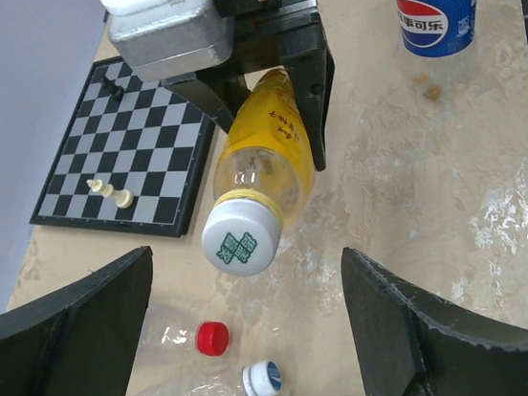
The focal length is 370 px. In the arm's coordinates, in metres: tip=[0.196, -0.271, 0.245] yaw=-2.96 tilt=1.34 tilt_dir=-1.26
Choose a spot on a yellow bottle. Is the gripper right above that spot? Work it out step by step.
Yellow bottle: pixel (265, 170)
Where the gripper would land: (245, 258)
Offset right in the picture: about 0.006 m
Offset up in the picture: about 0.042 m
Picture right, in the arm's axes = (cos(yaw), sin(yaw)) = (cos(-2.96), sin(-2.96)) = (-0.984, -0.181)
Picture up, in the arm's axes = (-sin(yaw), cos(yaw)) = (0.181, -0.984)
Move = offset right * picture right + offset up * picture up = 0.006 * (-0.984, -0.181) + 0.042 * (0.181, -0.984) = (0.002, -0.042) m
Goal = tip + move = (0.196, -0.271) + (0.002, -0.042) = (0.198, -0.313) m
Distance to move = sqrt(0.002^2 + (-0.042)^2) = 0.042 m
Lined up (within 0.02 m)? 0.042 >= 0.02, so no
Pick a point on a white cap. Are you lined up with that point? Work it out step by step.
White cap: pixel (242, 232)
Where the gripper would land: (245, 258)
Offset right in the picture: about 0.003 m
Offset up in the picture: about 0.007 m
Picture right, in the arm's axes = (cos(yaw), sin(yaw)) = (cos(-2.96), sin(-2.96)) = (-0.984, -0.181)
Picture up, in the arm's axes = (-sin(yaw), cos(yaw)) = (0.181, -0.984)
Move = offset right * picture right + offset up * picture up = 0.003 * (-0.984, -0.181) + 0.007 * (0.181, -0.984) = (-0.002, -0.007) m
Goal = tip + move = (0.196, -0.271) + (-0.002, -0.007) = (0.194, -0.278) m
Distance to move = sqrt((-0.002)^2 + (-0.007)^2) = 0.007 m
Lined up (within 0.02 m)? 0.007 < 0.02, so yes
